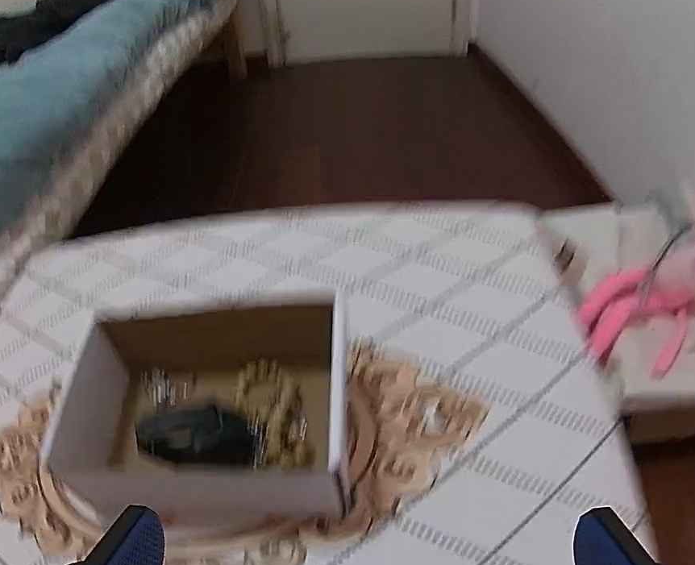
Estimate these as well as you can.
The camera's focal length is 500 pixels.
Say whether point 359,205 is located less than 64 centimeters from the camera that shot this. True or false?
false
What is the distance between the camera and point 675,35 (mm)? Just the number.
742
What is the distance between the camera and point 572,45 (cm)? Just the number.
120.6
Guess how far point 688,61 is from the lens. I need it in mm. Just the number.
721
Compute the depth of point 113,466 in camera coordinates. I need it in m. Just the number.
0.305
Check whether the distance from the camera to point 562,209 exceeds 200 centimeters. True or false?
false
